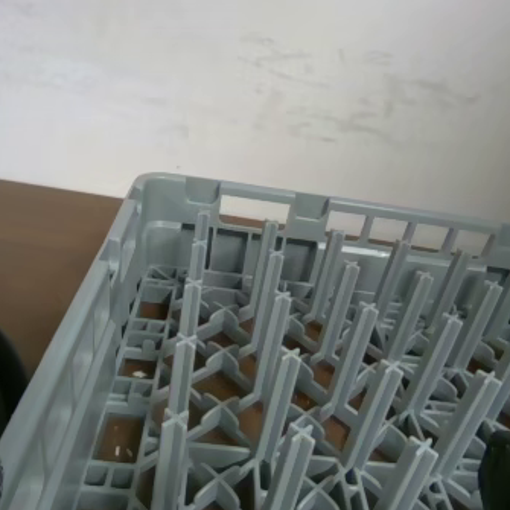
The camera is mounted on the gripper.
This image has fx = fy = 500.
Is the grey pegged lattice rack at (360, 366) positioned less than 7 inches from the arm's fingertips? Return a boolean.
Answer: false
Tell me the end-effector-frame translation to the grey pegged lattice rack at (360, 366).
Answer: right 3.3 inches, down 4.9 inches, forward 8.1 inches
